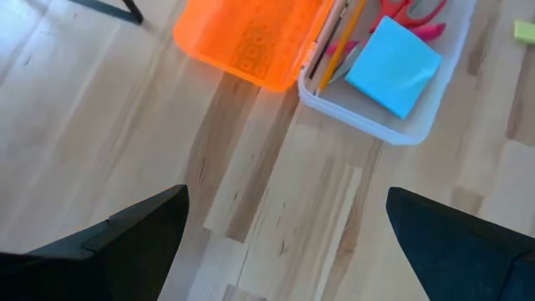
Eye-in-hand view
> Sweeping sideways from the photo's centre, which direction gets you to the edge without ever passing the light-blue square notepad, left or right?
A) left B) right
A
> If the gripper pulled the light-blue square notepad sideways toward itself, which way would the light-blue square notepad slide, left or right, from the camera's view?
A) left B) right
A
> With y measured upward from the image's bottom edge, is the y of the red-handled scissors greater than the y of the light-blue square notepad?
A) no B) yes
B
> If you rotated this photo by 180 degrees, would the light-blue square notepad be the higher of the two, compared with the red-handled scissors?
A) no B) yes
B
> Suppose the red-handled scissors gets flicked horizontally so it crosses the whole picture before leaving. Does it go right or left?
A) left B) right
A
